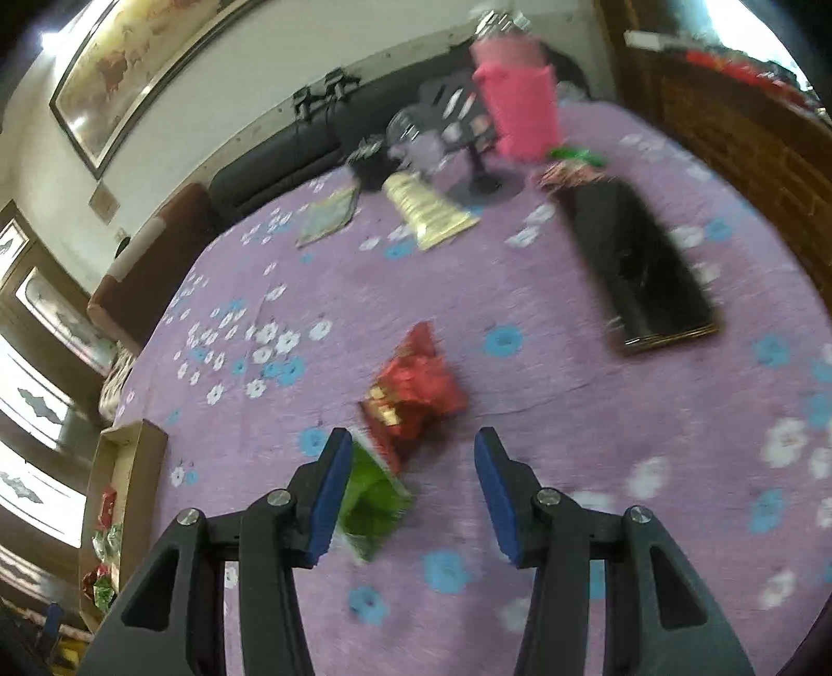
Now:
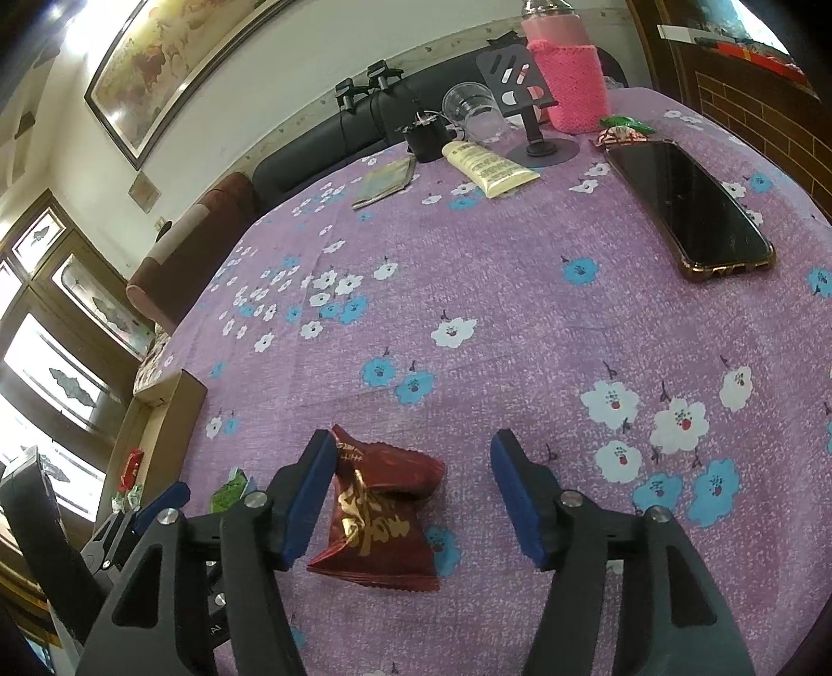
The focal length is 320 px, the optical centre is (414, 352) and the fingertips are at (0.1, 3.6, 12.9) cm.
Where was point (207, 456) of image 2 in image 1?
[173, 504]
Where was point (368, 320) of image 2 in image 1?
[304, 385]
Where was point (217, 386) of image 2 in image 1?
[176, 434]
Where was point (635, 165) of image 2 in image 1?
[579, 210]
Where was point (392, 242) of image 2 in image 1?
[328, 296]
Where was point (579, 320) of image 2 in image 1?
[495, 400]
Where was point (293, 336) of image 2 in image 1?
[239, 392]
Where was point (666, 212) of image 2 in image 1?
[605, 271]
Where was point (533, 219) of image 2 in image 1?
[465, 276]
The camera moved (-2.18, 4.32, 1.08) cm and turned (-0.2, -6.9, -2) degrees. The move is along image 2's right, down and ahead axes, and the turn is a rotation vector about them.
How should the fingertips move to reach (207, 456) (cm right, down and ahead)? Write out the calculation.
Same point in image 1: (173, 504)
Lens distortion: too large to triangulate
Estimated depth ~ 22.7 cm
Right of the camera ~ -18.2 cm
Down from the camera ~ 9.2 cm
From the fingertips = (right, down, depth) - fingertips = (-18.2, 9.2, 22.7) - (0.1, 3.6, 12.9) = (-18.3, 5.6, 9.8) cm
Between the fingers? no
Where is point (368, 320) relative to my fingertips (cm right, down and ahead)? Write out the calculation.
Same point in image 1: (304, 385)
Lens distortion: small
Without the rotation = (304, 385) rotated by (0.2, 6.9, 2) degrees = (345, 380)
Shift in y = 380 - 320 = 60 px
Pixels from centre = 380 - 352 = 28 px
Depth = (focal length * move down - pixels from centre * move ahead) / shift = (320 * 4.32 - 28 * 1.08) / 60 = (1382.4 - 30.24) / 60 = 1352.16 / 60 = 22.5 cm
Right of the camera = (x - centre x) * depth / focal length = (368 - 414) * 22.5 / 320 = -3.2 cm
Down from the camera = (y - centre y) * depth / focal length = (320 - 352) * 22.5 / 320 = -2.2 cm
From the fingertips = (right, down, depth) - fingertips = (-3.2, -2.2, 22.5) - (0.1, 3.6, 12.9) = (-3.3, -5.8, 9.6) cm
Between the fingers? no
